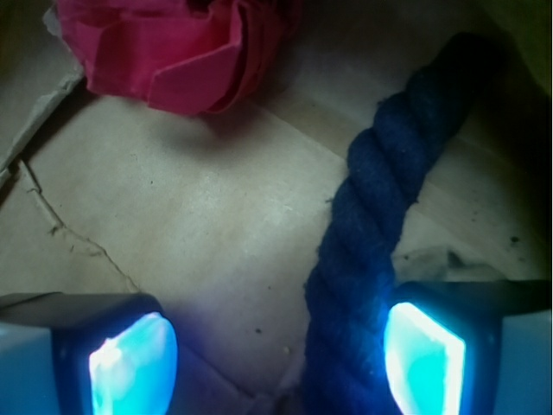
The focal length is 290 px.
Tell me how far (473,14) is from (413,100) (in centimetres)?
4.0

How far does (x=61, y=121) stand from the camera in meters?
0.087

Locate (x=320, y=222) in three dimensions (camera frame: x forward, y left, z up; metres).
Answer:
(0.076, -0.015, -0.003)

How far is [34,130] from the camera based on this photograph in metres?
0.085

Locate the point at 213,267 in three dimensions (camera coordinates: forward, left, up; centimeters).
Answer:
(7.6, 1.3, -1.5)

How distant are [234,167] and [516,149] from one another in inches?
3.07

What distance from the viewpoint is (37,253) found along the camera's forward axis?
0.082m

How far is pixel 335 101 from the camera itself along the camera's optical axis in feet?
0.257

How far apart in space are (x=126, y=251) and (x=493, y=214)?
0.330 ft

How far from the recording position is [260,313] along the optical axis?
74 millimetres

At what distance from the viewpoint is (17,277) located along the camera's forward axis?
8.1cm

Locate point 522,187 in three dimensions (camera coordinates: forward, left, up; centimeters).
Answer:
(7.1, -7.0, 0.7)

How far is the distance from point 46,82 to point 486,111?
0.135 metres

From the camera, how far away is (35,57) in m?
0.089

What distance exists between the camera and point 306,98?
79mm

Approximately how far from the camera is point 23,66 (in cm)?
9.0

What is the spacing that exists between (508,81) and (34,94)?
0.481 feet
